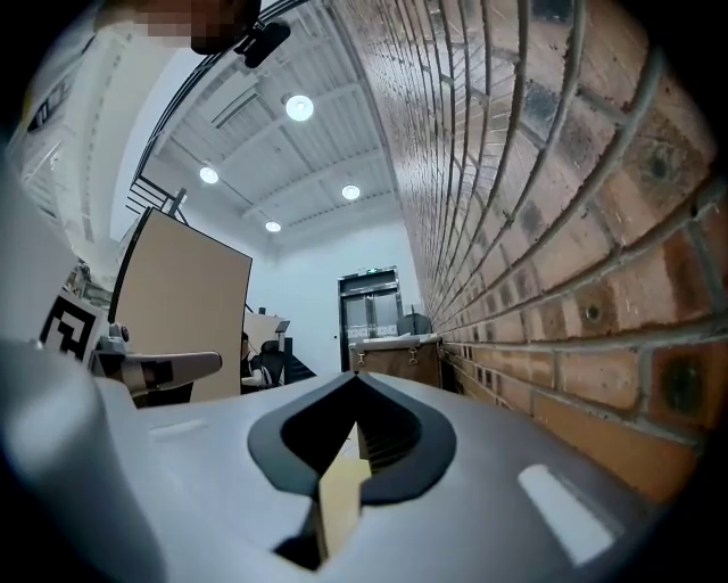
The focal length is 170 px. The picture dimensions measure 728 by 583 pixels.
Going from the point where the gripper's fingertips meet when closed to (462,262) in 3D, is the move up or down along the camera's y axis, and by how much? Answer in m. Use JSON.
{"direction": "up", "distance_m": 0.133}

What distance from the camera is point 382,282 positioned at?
495.0cm

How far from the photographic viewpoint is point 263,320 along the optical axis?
347.6cm

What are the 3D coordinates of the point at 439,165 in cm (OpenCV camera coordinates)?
(24.4, -38.9, 44.9)

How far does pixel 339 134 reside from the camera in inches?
135.45

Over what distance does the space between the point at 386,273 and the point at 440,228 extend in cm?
431.6

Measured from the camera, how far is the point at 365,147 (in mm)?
3876

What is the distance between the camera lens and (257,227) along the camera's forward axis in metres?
5.745

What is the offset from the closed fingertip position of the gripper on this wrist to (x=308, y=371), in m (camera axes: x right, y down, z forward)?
(-1.571, 2.393, 4.502)

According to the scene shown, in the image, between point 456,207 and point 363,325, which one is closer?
point 456,207

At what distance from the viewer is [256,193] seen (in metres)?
4.615

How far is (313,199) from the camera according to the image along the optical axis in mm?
5395

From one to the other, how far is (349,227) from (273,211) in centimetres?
285.4

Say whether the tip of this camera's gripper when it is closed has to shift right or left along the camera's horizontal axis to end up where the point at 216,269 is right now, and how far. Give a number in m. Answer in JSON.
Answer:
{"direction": "left", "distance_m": 1.089}

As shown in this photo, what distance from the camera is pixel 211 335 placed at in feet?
3.086

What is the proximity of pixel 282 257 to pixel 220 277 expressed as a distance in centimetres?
552.1

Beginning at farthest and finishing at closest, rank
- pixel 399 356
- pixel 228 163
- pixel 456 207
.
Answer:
pixel 228 163
pixel 399 356
pixel 456 207

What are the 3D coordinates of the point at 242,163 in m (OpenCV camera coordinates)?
(-3.328, -3.468, 3.549)

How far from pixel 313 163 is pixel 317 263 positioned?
10.138 ft

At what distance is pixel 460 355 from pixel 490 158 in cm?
73.2

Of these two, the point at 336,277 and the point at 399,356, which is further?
the point at 336,277

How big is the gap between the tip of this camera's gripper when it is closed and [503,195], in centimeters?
30.7

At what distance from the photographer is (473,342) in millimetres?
474

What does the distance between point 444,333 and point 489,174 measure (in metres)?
1.042

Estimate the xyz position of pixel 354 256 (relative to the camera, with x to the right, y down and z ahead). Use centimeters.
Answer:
(-26.5, -99.1, 532.4)

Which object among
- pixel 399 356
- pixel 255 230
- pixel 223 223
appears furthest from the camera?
pixel 255 230

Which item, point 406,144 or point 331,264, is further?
point 331,264
